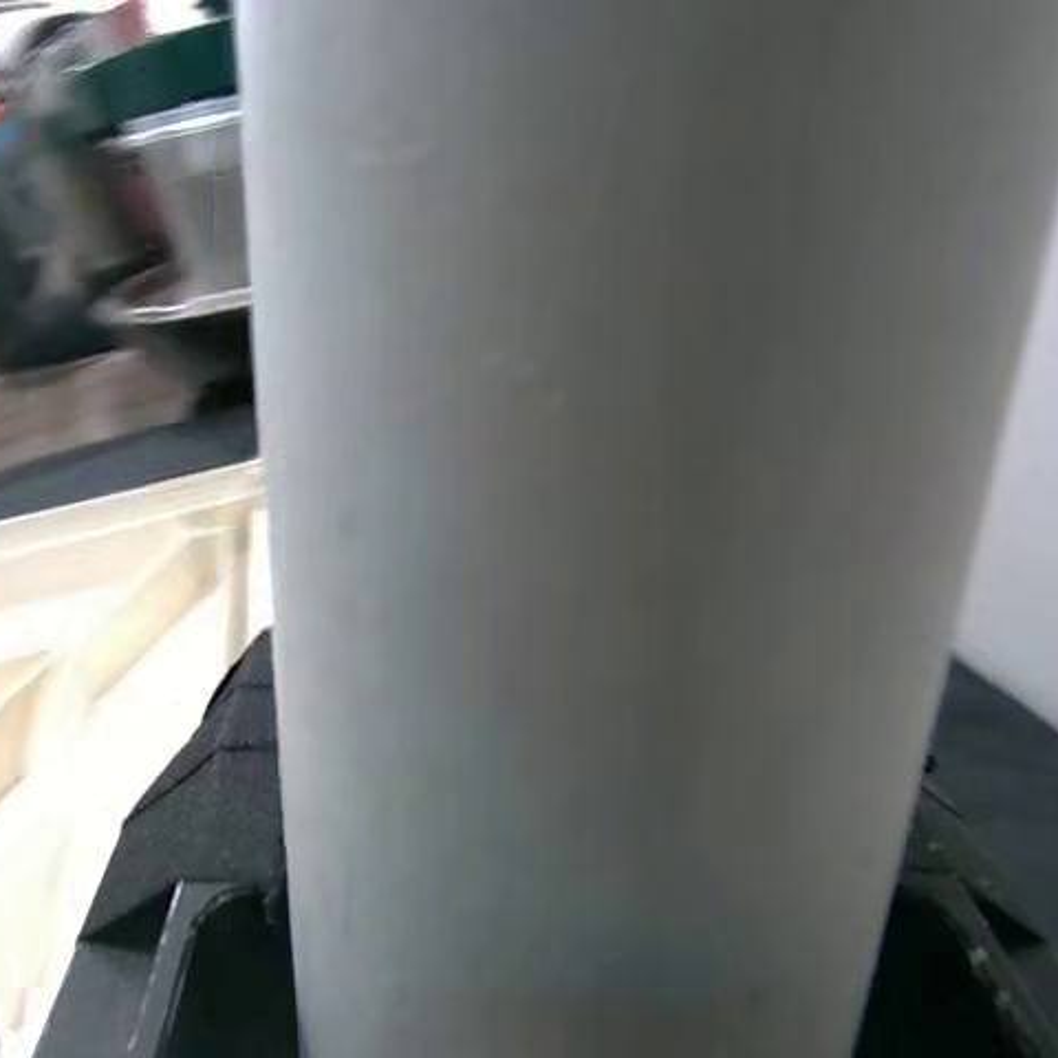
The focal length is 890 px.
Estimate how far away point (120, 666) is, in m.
0.392
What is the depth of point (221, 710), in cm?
8.0
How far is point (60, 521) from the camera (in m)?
0.500
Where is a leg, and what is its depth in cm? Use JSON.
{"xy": [649, 505], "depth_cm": 4.4}
